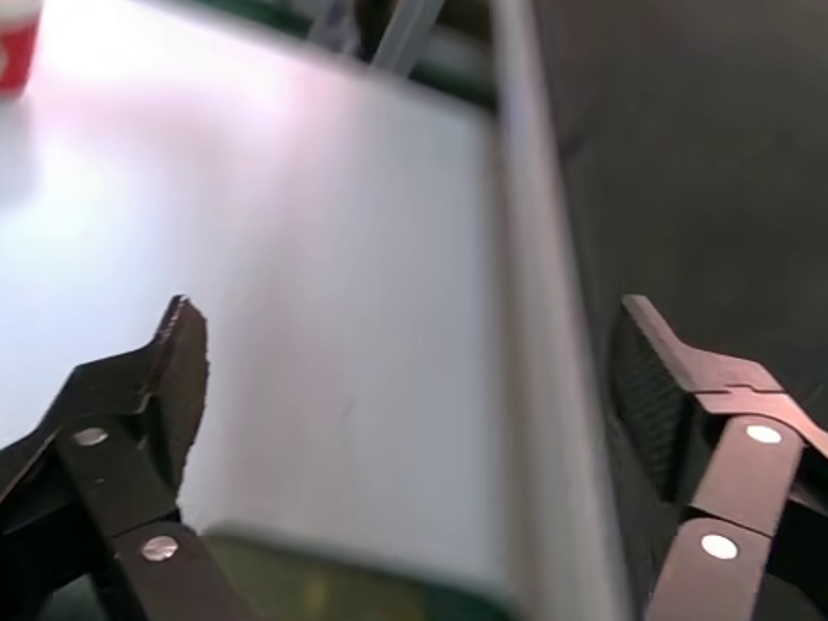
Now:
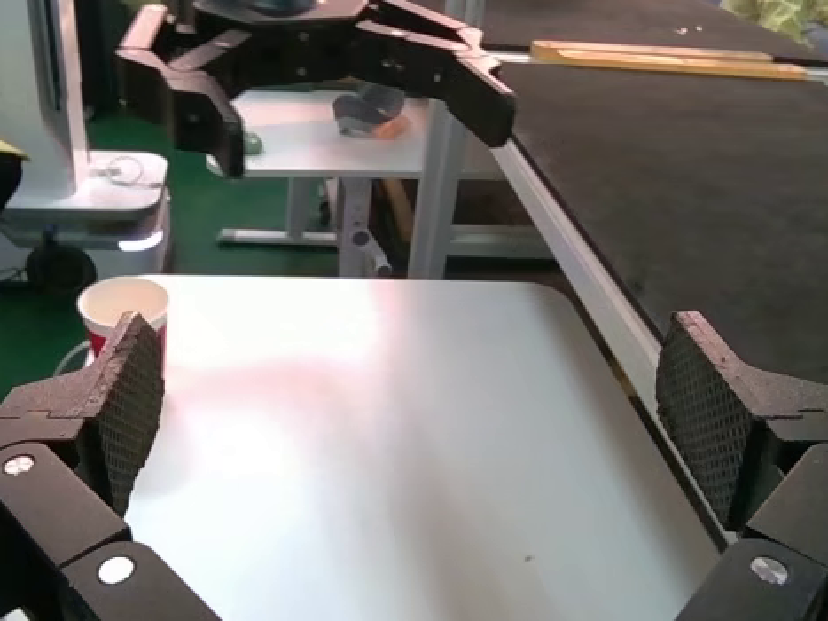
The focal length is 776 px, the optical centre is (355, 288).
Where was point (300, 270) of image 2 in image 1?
[278, 34]
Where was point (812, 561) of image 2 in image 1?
on the gripper
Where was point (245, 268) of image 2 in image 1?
[221, 12]
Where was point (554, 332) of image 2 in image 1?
[480, 179]
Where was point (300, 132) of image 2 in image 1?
out of view
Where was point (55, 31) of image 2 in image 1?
out of view
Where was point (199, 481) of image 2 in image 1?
[18, 206]
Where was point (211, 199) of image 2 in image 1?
out of view
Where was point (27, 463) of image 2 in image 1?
on the gripper
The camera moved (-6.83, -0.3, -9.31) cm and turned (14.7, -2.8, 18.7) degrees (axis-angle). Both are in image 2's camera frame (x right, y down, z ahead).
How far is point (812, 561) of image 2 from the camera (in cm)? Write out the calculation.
In image 1: it moves with the camera, so can't triangulate
Depth ≈ 8.0 cm
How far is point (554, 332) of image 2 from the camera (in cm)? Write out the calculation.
In image 1: (480, 179)
Lens distortion: small
Without the rotation = (480, 179) rotated by (-14.7, 2.8, -18.7) degrees = (508, 335)
Parallax in x = 508 − 554 = -46 px
Pixels from centre = 508 − 355 = 153 px
Depth = (focal length × move right − pixels from centre × move ahead) ÷ parallax = (776 × (-6.83) − 153 × (-9.31)) ÷ (-46) = (-5300.08 − (-1424.43)) ÷ (-46) = -3875.65 ÷ (-46) = 84.3 cm
